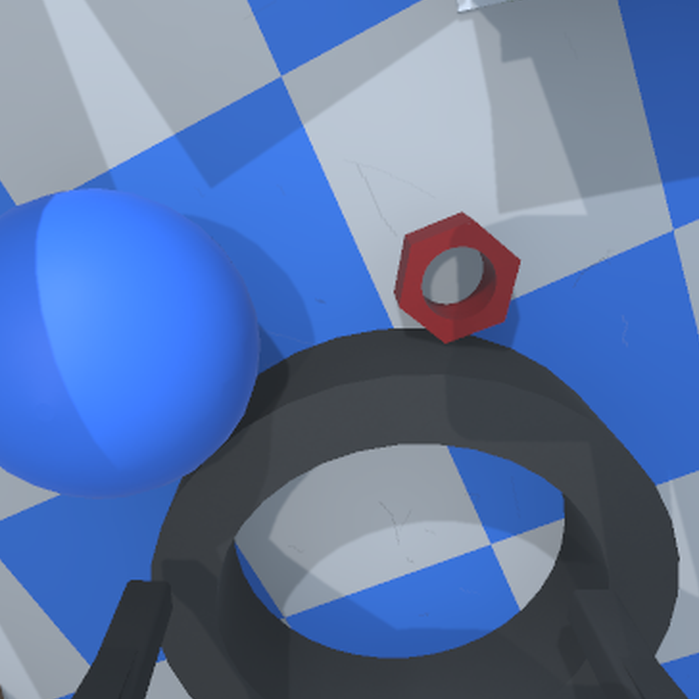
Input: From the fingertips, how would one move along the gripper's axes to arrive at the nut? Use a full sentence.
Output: The TCP reaches the nut after a tool-frame translation of 0.019 metres to the right, 0.044 metres up and 0.027 metres forward.
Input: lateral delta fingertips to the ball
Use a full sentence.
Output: The lateral shift required before the jaws line up with the ball is 0.036 metres to the left.
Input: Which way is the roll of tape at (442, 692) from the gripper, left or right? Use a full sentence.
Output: Relative to the end effector, the roll of tape falls on the right.
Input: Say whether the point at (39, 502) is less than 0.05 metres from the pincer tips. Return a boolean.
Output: false
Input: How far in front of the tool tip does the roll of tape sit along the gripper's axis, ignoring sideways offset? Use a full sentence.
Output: The gripper's remaining advance to be level with the roll of tape is 0.021 metres.
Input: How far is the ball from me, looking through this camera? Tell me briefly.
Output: The camera is separated from the ball by 0.074 metres.
